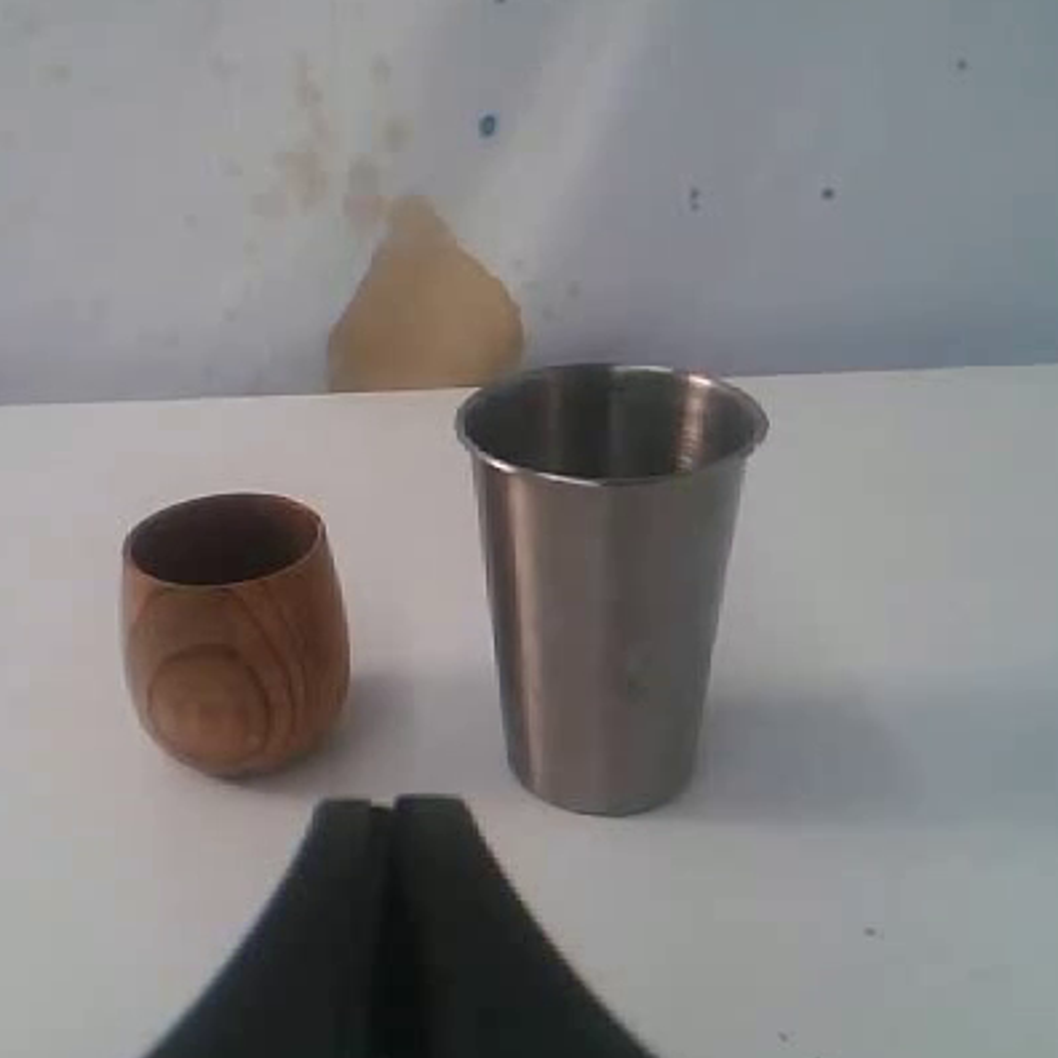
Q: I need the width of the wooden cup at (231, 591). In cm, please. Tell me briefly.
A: The wooden cup at (231, 591) measures 6.7cm across.
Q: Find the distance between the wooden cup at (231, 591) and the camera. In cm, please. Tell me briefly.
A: The depth of the wooden cup at (231, 591) is 37.8cm.
